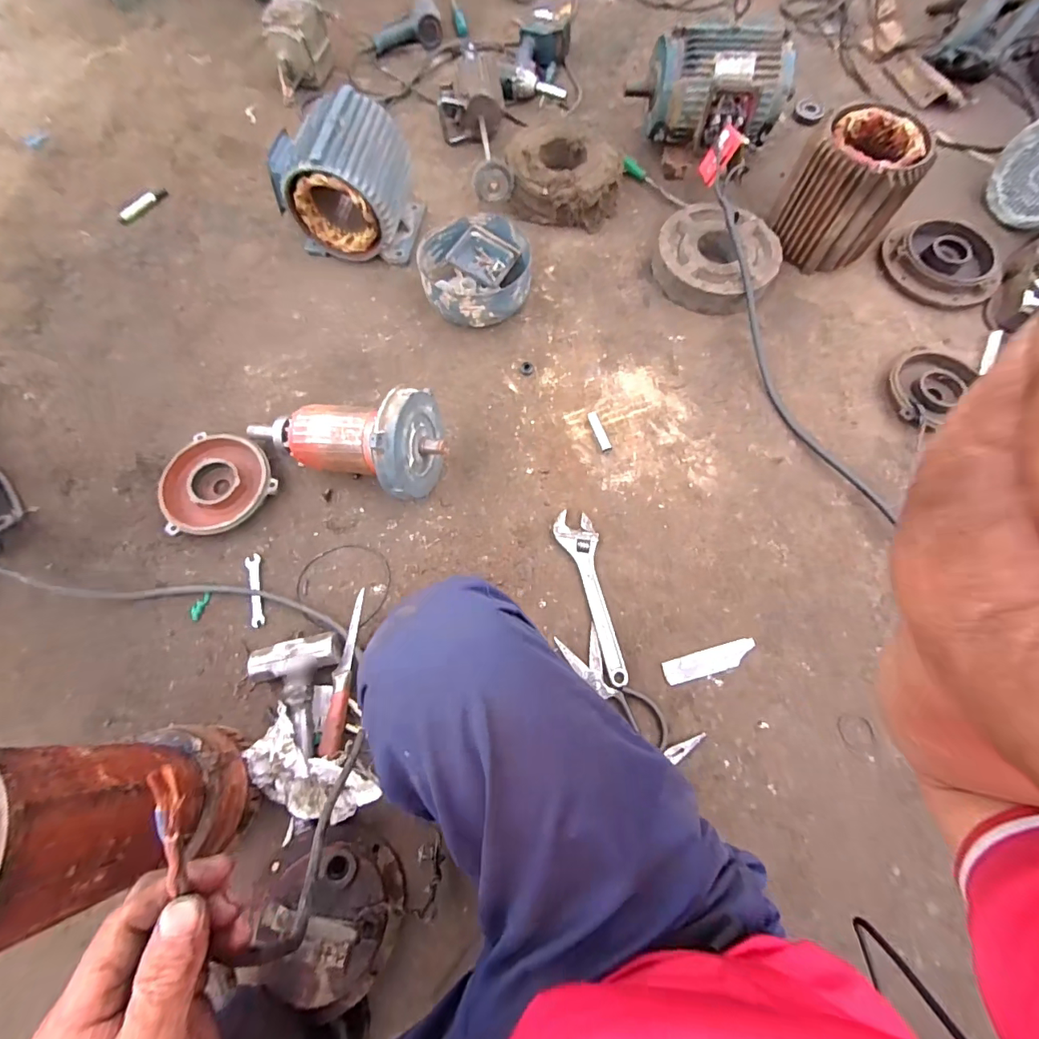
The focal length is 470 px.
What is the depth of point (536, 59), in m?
1.131
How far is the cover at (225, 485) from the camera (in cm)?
81.7
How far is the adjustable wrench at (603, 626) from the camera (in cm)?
77.4
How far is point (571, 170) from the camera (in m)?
1.004
